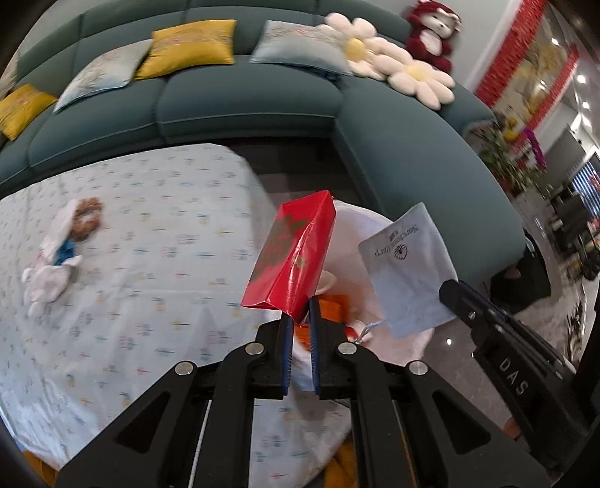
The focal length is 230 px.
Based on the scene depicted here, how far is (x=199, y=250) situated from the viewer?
0.285 m

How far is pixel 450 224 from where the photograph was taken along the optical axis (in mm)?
516

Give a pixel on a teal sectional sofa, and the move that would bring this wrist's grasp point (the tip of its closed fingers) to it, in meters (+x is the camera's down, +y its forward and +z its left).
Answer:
[244, 101], offset (-0.527, 0.546, 0.195)

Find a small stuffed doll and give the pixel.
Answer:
(62, 255)

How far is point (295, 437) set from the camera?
19.2 centimetres

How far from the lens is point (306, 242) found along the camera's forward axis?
0.127m

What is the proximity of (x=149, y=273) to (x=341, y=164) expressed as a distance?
108.0 cm

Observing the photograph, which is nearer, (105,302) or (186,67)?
(105,302)

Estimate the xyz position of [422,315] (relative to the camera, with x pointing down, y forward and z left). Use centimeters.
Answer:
(5.8, 16.3, -10.0)

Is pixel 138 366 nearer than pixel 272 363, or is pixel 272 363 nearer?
pixel 272 363

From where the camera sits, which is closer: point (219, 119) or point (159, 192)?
point (159, 192)

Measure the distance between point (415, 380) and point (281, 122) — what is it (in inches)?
35.26

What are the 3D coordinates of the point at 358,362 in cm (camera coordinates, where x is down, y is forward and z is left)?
(4.0, 6.9, -2.0)

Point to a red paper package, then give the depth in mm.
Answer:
(291, 259), 119 mm

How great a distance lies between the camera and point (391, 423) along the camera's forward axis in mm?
43

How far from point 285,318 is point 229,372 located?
40 mm

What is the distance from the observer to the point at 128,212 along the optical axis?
0.938 feet

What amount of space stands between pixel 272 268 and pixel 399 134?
75.0cm

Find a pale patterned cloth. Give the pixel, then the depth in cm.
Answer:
(131,300), 22.8 cm

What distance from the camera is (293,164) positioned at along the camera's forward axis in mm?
1061

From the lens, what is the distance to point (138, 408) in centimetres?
4.2
